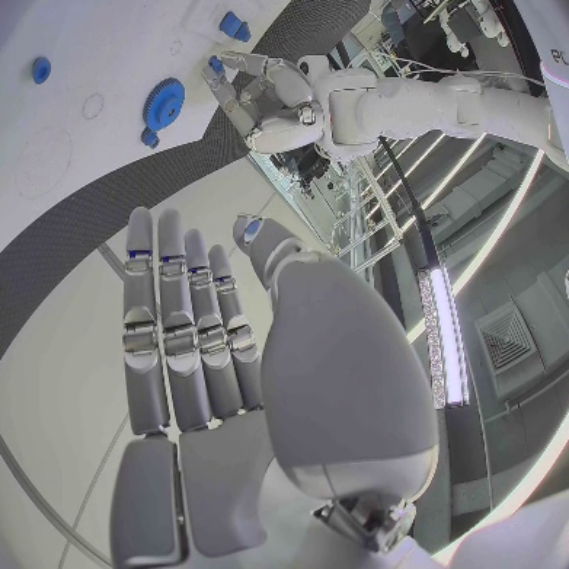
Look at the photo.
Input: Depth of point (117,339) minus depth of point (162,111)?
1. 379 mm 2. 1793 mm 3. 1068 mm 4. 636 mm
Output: 4.
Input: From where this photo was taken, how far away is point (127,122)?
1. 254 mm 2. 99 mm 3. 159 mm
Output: 3.
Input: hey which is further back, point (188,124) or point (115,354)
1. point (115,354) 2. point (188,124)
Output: 1.
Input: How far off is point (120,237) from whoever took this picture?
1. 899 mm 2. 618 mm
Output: 1.
